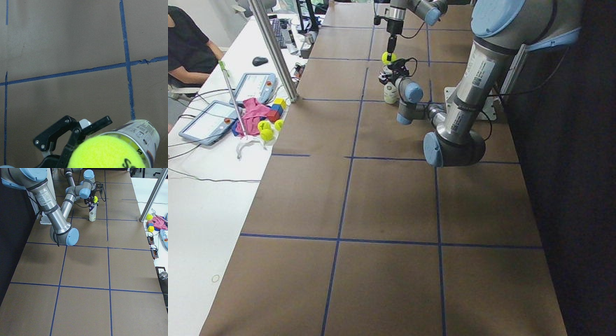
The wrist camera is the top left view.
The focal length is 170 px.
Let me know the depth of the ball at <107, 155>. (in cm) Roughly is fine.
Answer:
approx. 12 cm
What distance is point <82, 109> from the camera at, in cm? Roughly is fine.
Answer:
approx. 44 cm
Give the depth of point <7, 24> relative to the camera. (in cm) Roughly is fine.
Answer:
approx. 60 cm
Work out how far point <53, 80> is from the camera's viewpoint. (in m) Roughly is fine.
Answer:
approx. 0.49 m
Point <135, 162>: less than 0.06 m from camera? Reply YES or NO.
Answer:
NO
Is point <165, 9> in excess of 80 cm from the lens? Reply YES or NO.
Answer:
NO
